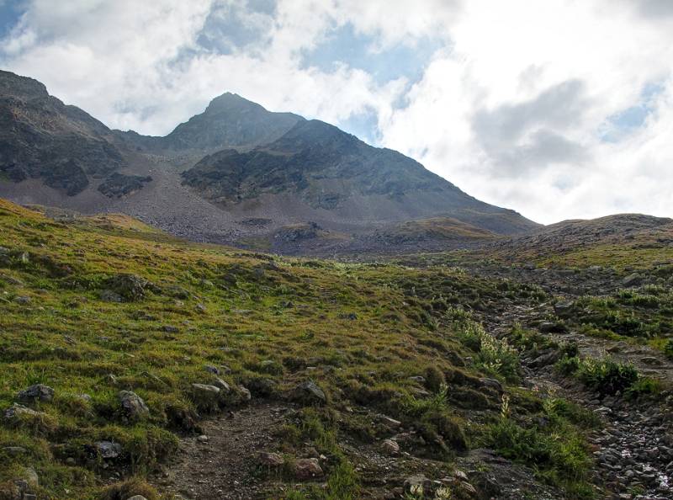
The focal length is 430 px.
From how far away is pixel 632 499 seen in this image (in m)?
10.0

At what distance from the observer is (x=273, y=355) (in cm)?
1691

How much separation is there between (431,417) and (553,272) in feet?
174

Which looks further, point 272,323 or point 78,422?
point 272,323

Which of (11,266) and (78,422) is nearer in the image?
(78,422)

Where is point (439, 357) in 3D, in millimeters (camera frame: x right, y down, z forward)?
(4814, 5011, 19906)

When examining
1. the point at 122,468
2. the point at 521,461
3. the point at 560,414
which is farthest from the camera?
the point at 560,414

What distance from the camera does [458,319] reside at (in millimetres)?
31672

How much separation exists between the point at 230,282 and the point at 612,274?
148 feet

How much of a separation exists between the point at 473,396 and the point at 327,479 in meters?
7.87

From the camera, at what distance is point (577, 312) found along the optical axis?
2966 centimetres

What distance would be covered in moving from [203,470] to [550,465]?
28.9 ft

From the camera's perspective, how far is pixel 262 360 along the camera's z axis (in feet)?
53.1

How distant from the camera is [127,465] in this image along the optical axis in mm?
8961

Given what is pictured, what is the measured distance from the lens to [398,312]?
1141 inches

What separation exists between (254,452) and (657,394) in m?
14.0

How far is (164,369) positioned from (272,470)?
18.4ft

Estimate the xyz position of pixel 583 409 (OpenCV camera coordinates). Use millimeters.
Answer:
(8719, 5629, 15047)

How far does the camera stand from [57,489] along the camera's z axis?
301 inches

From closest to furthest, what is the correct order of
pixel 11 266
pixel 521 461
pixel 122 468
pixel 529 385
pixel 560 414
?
pixel 122 468, pixel 521 461, pixel 560 414, pixel 529 385, pixel 11 266

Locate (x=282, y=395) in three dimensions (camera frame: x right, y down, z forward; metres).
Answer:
(-1.73, 4.63, 13.59)

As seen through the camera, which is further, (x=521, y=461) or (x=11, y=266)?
(x=11, y=266)

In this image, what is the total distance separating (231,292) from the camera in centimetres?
3014
